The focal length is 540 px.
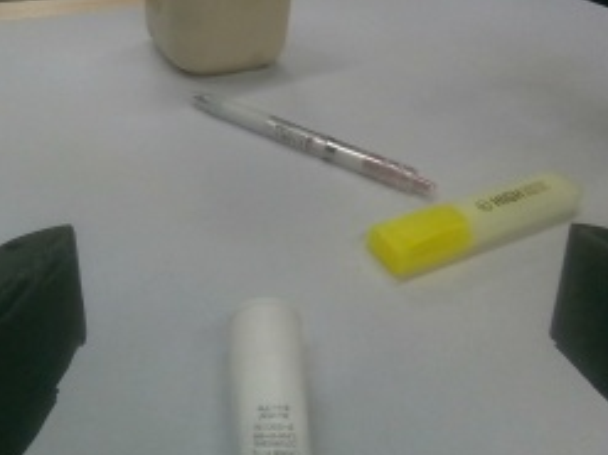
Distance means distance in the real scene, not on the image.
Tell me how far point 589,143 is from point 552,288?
150mm

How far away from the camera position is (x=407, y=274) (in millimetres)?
229

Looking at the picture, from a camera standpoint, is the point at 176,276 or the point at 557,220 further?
the point at 557,220

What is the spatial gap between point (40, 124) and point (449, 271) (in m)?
0.222

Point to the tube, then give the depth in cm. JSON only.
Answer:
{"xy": [272, 409], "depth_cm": 14.6}

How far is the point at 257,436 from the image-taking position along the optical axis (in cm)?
14.1

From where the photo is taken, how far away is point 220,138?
29.0 cm

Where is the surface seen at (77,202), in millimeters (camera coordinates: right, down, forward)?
(-102, -11, 234)

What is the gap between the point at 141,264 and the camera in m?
0.212

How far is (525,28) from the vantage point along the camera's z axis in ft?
1.656

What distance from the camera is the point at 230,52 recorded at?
1.098ft

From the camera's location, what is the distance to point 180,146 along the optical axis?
279 millimetres

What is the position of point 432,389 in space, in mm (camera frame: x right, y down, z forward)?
(43, 55, 187)

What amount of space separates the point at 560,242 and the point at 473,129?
0.339 ft

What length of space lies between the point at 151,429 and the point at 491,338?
128 millimetres

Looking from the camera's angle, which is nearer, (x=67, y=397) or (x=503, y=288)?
(x=67, y=397)

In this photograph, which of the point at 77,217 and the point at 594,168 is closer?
the point at 77,217

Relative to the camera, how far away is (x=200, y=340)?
0.188 m
